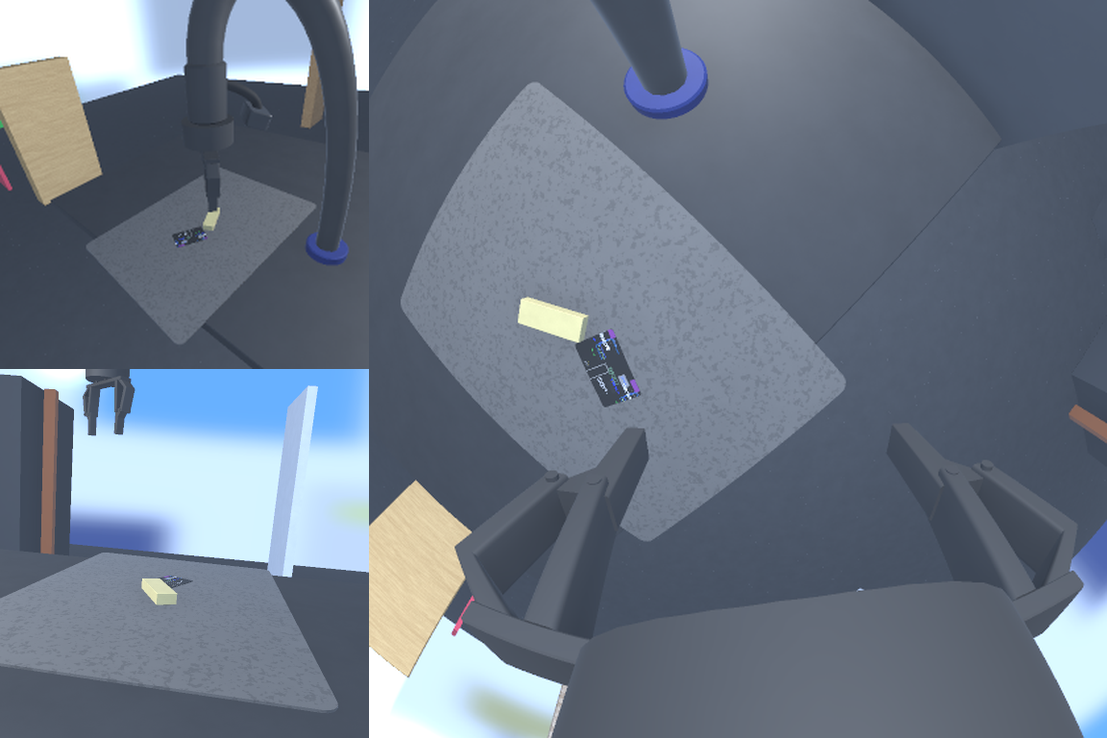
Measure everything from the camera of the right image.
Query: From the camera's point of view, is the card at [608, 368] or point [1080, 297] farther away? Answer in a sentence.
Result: Of point [1080, 297] and the card at [608, 368], the one with the larger depth is point [1080, 297].
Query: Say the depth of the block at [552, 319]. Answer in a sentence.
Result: The block at [552, 319] is at a depth of 0.339 meters.
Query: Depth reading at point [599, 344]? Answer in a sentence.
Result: The distance from the camera to point [599, 344] is 0.367 meters.
